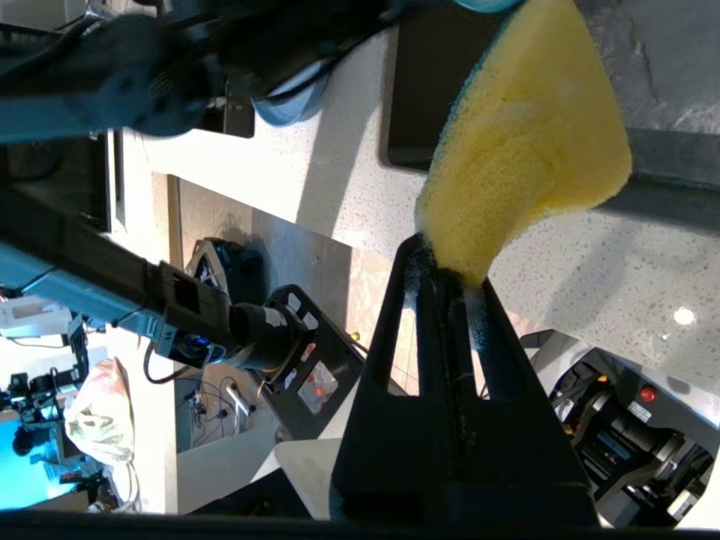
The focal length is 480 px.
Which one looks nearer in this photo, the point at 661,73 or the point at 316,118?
the point at 661,73

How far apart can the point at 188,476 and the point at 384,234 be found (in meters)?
1.704

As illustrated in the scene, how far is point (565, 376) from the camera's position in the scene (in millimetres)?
1060

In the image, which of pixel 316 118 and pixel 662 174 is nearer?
pixel 662 174

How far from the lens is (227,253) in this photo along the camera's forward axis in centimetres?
255.9

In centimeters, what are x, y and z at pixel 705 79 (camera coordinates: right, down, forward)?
(33.3, -18.3, 44.2)

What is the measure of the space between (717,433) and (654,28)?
72.2cm

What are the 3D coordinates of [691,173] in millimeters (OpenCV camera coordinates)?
(333, -97, 463)

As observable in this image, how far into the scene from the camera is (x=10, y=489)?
4611 mm

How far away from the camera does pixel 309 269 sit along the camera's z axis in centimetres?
228.5

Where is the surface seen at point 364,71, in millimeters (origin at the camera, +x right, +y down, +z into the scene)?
(5, -215, 524)

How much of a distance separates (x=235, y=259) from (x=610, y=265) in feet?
7.786

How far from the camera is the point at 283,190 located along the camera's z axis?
68.7cm

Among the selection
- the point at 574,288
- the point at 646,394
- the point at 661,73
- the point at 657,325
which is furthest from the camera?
the point at 646,394

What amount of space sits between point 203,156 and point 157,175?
33.0 centimetres

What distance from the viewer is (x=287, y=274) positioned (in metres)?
2.437

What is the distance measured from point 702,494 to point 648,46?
2.886ft

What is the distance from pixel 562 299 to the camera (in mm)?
369

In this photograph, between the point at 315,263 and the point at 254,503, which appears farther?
the point at 315,263

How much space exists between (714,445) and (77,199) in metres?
1.541

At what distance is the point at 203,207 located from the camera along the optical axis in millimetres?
3221

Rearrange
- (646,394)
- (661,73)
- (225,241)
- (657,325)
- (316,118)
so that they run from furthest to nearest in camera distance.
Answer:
(225,241) > (646,394) > (316,118) > (661,73) > (657,325)

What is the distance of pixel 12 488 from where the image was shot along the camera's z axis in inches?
182.17
